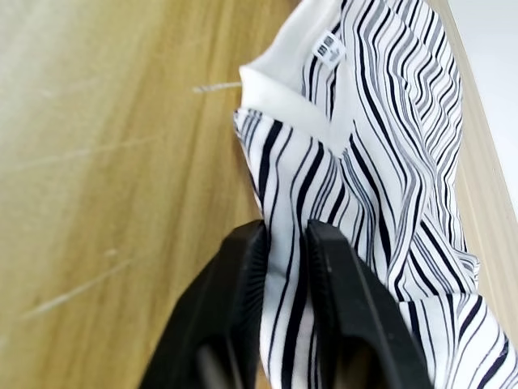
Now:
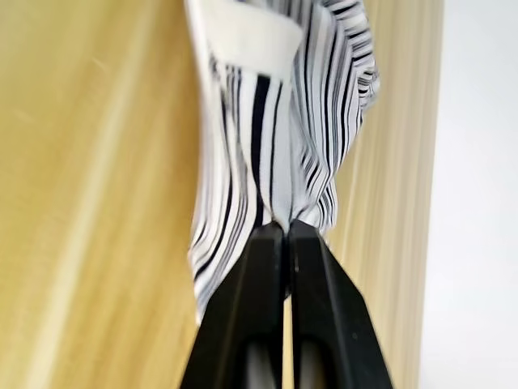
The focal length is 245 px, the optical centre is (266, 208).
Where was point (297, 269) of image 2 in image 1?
on the gripper
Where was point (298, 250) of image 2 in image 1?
on the gripper
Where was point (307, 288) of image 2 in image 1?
on the gripper
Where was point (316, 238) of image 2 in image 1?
on the gripper
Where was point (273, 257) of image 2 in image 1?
on the gripper
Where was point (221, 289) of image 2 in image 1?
on the gripper
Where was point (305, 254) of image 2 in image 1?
on the gripper
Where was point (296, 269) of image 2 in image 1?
on the gripper
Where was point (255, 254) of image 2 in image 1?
on the gripper
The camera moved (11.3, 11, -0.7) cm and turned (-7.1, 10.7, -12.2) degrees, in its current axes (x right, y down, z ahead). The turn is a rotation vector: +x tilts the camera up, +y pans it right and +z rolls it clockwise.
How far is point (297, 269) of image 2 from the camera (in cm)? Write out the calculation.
Same point in image 1: it moves with the camera, so can't triangulate
Depth ≈ 6.5 cm
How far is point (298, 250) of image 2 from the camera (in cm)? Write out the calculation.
Same point in image 1: it moves with the camera, so can't triangulate
Depth ≈ 7.0 cm
